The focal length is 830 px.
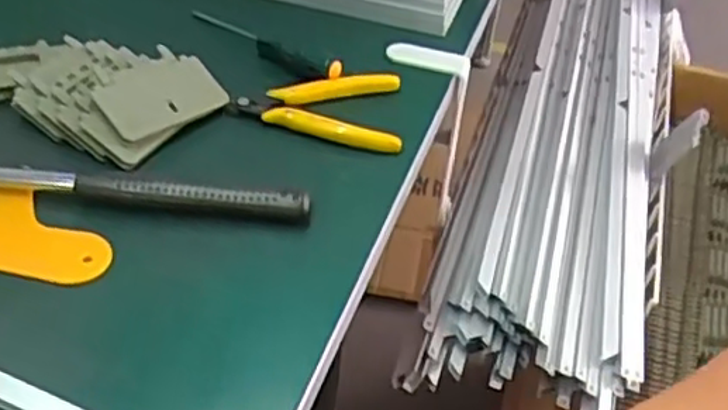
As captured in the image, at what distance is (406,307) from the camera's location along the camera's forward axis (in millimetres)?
1364

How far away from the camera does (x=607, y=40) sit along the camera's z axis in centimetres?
92.0

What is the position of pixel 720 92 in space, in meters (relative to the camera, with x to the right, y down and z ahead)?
(0.423, -0.134, 0.990)

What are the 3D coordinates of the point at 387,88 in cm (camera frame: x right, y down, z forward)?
(1.7, -8.1, 57.5)

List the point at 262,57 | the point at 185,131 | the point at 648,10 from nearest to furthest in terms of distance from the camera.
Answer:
the point at 185,131, the point at 262,57, the point at 648,10

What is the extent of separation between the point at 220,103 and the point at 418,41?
0.572 ft

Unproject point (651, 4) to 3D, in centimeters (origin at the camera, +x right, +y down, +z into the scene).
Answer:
(34.9, -24.3, 101.3)

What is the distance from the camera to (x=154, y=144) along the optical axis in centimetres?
50.4

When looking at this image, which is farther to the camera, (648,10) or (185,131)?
(648,10)

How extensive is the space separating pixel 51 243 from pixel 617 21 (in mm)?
712

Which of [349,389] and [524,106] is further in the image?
[349,389]

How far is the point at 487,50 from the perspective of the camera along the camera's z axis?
6.242ft

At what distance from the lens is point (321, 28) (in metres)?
0.68

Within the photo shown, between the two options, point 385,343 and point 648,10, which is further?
point 385,343

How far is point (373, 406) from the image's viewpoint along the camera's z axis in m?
1.26

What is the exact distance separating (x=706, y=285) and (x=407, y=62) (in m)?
0.45

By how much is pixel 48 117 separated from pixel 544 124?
51.1 centimetres

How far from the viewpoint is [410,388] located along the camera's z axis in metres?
0.61

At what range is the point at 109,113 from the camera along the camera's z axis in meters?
0.50

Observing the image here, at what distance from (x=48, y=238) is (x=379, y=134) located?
205mm

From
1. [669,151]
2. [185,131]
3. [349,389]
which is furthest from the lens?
[349,389]

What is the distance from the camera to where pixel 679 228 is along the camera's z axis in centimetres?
92.3

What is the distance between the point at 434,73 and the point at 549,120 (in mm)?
284
